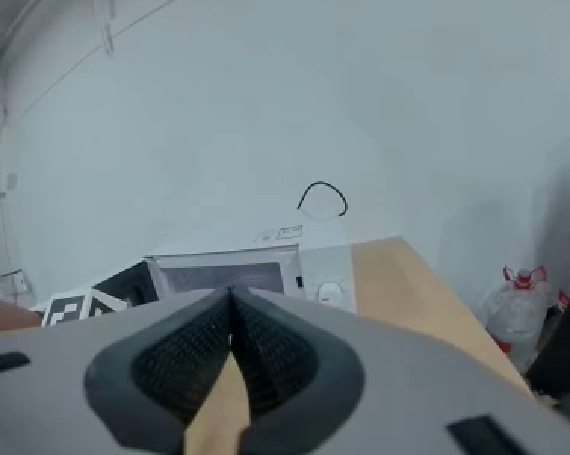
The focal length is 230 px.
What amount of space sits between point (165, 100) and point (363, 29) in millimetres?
920

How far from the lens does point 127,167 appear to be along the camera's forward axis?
0.957m

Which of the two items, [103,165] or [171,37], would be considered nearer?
[171,37]

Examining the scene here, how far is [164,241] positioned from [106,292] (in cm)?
76.8

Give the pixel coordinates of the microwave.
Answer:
[253,277]

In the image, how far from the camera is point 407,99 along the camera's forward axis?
29.98 inches

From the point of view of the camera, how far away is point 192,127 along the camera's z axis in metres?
0.868

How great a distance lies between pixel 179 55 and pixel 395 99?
95.5 cm

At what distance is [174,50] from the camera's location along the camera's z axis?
75.5 cm

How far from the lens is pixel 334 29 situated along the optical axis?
2.278ft

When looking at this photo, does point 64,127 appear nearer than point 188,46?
No

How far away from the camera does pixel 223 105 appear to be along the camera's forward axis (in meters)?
0.828

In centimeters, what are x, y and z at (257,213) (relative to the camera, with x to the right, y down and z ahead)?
(-11.3, -5.5, 96.2)

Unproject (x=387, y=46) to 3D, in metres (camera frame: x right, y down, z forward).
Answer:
(0.440, -0.666, 0.699)

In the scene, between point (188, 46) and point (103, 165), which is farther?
point (103, 165)

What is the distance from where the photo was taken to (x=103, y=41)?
72.6 centimetres

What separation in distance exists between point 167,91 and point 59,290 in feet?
6.093

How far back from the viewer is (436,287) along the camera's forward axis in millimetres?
580
